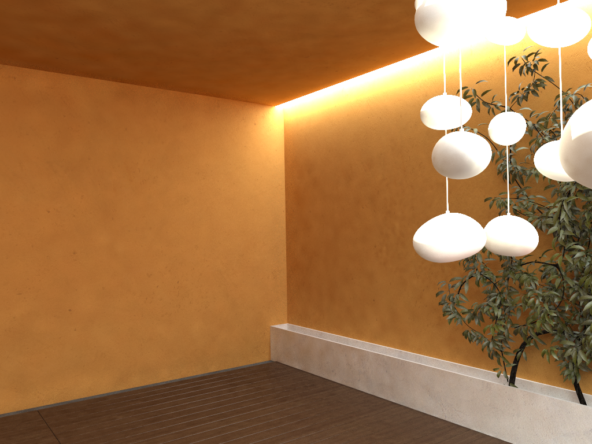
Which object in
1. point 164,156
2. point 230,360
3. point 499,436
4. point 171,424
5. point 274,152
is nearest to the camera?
point 499,436

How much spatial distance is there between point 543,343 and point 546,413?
0.46 metres

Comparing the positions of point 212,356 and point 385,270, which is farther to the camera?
point 212,356

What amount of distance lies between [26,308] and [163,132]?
6.94 ft

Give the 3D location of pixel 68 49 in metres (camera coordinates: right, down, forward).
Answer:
(-1.82, -1.38, 4.10)

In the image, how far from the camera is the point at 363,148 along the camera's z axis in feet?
16.7

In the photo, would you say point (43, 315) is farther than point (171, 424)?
Yes

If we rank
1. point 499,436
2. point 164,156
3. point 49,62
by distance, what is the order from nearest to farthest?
point 499,436 → point 49,62 → point 164,156

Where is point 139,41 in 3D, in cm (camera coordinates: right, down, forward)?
(-121, -139, 396)

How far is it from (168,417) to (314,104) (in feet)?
11.5

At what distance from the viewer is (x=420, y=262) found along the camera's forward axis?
454cm

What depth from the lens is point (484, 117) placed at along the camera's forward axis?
4.01m

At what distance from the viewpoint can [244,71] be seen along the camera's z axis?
476cm

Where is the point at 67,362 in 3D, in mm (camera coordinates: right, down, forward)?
(-2087, 1283, 4692)

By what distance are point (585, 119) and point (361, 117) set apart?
473cm

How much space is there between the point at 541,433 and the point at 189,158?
4018 mm

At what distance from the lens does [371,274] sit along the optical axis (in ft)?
16.5

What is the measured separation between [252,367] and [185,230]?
5.50 feet

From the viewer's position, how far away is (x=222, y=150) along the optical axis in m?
5.69

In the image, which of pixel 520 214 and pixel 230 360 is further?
pixel 230 360

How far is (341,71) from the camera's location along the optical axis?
4.82 meters

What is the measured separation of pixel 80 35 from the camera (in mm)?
3812

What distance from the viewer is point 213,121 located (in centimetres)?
563
